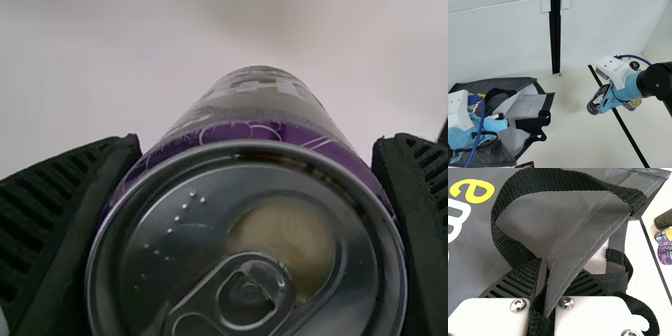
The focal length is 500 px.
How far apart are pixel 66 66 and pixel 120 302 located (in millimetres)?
289

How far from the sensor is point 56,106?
1.158 feet

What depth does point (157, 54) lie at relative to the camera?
0.35m

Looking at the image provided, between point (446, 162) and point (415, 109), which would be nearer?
point (446, 162)

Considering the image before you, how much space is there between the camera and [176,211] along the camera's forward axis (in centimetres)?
8.8

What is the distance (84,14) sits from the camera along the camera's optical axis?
1.142ft

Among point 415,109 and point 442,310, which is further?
point 415,109

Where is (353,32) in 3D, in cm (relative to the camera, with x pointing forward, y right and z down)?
(34.0, 9.2, -9.6)

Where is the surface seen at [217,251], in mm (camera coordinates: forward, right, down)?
(88, -1, 14)

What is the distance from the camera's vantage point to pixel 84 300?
8.8 centimetres

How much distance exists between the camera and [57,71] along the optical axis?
352 mm

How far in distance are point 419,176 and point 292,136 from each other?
29mm

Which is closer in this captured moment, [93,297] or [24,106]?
[93,297]

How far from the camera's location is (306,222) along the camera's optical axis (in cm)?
8.6

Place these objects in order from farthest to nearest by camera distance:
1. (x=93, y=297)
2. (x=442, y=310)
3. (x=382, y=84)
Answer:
(x=382, y=84), (x=93, y=297), (x=442, y=310)

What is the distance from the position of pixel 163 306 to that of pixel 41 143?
0.952 feet

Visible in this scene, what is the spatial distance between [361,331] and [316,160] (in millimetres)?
31

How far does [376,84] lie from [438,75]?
0.05 metres

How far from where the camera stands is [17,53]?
35.2 centimetres

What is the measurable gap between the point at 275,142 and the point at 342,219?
0.058 feet

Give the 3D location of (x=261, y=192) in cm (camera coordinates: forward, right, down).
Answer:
(8.6, 0.7, 0.4)

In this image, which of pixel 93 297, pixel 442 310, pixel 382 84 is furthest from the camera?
pixel 382 84

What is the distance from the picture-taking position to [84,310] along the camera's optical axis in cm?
8.9
